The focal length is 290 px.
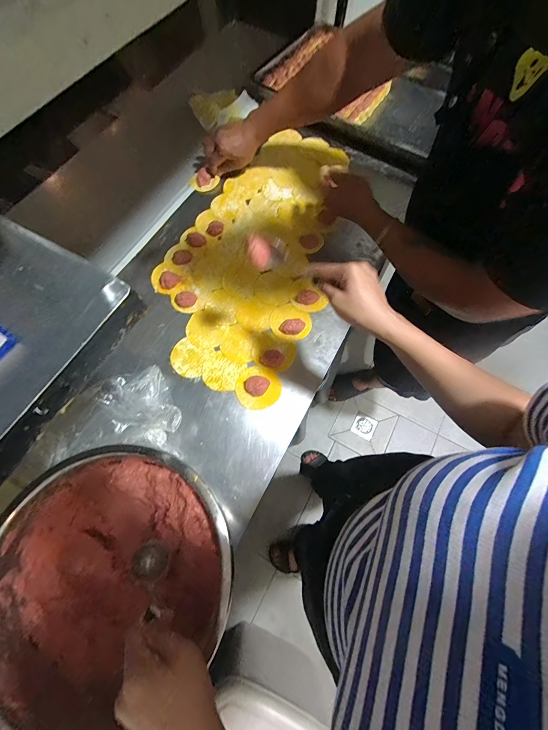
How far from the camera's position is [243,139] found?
0.630m

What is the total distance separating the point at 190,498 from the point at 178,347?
28.3 cm

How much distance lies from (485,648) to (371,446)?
121.6 centimetres

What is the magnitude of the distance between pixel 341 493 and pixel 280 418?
0.793 meters

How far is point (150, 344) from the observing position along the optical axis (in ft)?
1.845

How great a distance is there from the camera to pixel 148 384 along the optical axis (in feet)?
1.668

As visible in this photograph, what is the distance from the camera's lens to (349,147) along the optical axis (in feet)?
2.525

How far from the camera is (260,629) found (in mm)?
1029

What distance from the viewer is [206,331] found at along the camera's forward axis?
1.889 ft

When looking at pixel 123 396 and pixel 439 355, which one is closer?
pixel 439 355

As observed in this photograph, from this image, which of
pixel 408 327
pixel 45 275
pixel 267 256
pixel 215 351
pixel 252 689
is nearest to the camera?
pixel 45 275

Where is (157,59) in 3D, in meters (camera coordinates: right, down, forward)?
(-0.272, -0.714, 0.688)

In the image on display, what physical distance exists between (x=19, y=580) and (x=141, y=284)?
1.641 feet

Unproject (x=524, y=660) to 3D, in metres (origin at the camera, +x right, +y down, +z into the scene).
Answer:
(0.114, 0.135, 0.134)

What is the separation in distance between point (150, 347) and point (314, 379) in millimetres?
317

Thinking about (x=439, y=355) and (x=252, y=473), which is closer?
(x=439, y=355)

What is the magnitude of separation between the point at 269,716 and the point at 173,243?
1.056 meters

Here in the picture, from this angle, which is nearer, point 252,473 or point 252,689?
point 252,473

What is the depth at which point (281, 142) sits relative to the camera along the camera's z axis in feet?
2.550

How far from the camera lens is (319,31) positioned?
2.908 ft

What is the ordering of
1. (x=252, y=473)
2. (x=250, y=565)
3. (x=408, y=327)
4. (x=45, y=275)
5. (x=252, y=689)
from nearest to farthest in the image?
(x=45, y=275) → (x=408, y=327) → (x=252, y=473) → (x=252, y=689) → (x=250, y=565)

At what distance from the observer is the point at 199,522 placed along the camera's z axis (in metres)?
0.374

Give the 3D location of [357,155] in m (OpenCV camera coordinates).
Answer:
(0.216, -0.543, 0.766)
